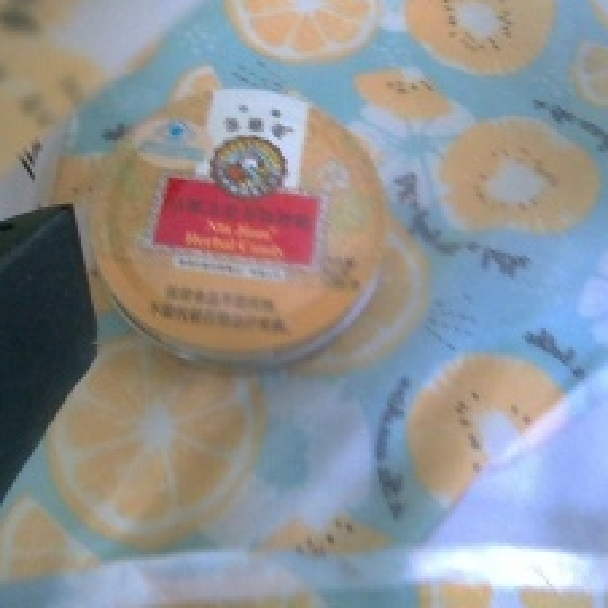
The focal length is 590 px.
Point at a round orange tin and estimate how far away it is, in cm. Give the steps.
Pixel: (238, 240)
Edges: (92, 227), (383, 227)
Span in the image = 383 − 92 = 291 px
Physical span ≈ 6.9 cm
Depth = focal length × physical span ÷ span in the image = 590 × 6.9 ÷ 291 = 14.0 cm
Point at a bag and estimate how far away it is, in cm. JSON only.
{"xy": [568, 165], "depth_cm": 17.2}
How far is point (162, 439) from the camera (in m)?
0.140
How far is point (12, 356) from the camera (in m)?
0.071
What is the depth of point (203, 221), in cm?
13.8
